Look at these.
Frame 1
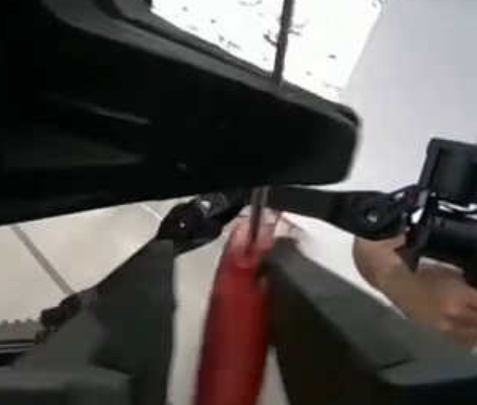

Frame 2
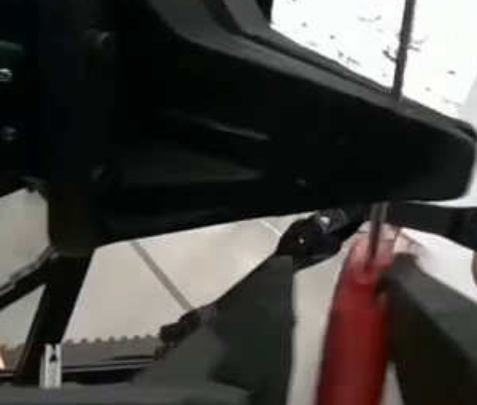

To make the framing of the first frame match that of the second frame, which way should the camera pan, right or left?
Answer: Left
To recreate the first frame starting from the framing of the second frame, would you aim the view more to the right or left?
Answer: Right
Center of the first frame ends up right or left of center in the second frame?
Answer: Right
